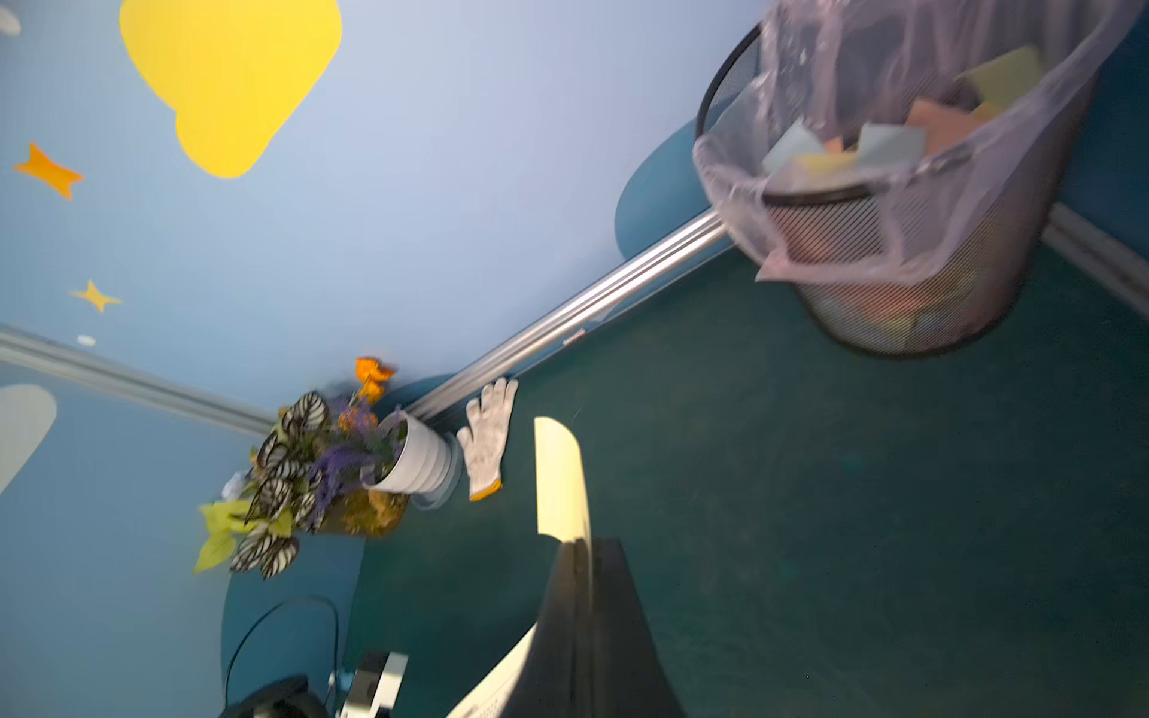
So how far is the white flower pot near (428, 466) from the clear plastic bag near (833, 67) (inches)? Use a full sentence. Going straight from the white flower pot near (428, 466) to the clear plastic bag near (833, 67) covers 29.3 in.
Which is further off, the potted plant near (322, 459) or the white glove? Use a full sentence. Out of the potted plant near (322, 459) and the white glove, the one further from the camera is the white glove.
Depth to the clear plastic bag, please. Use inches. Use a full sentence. The clear plastic bag lies at roughly 14.0 in from the camera.
